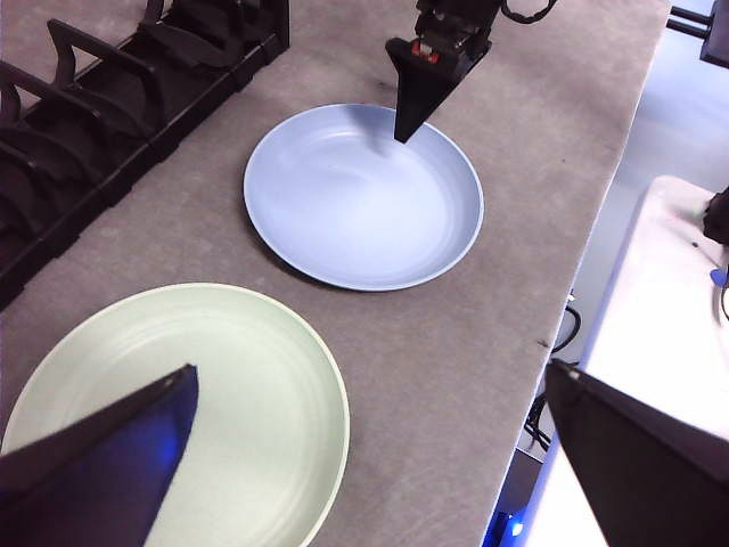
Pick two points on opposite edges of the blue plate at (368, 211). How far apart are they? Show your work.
True size ≈ 20.0 cm
Opposite edges: (254, 152), (472, 242)
Apparent size = sqrt((472 - 254)^2 + (242 - 152)^2) = 236 px
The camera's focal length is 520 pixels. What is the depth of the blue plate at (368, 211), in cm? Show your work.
Depth = focal length * true size / apparent size = 520 * 20.0 / 236 = 44.1 cm
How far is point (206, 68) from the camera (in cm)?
49.8
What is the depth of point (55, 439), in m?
0.079
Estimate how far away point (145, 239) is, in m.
0.409
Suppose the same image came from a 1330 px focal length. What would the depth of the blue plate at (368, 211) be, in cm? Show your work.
Depth = focal length * true size / apparent size = 1330 * 20.0 / 236 = 112.7 cm
